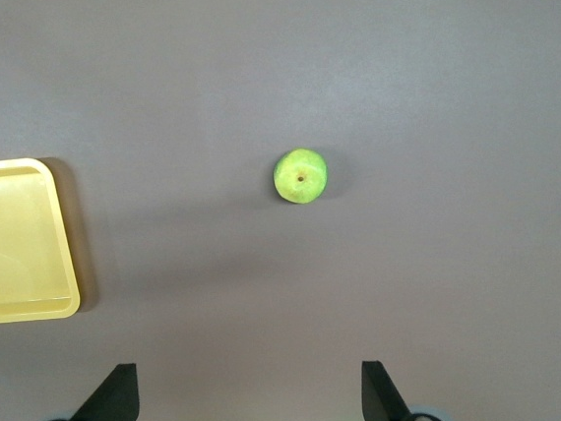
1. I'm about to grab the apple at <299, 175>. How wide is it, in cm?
7.3
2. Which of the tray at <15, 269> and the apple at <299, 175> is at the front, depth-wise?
apple
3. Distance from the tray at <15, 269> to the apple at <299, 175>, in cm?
50.6
